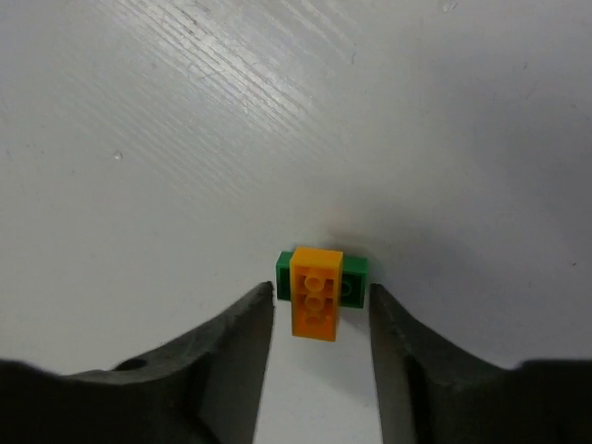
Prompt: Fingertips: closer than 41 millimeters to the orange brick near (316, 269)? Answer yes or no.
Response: yes

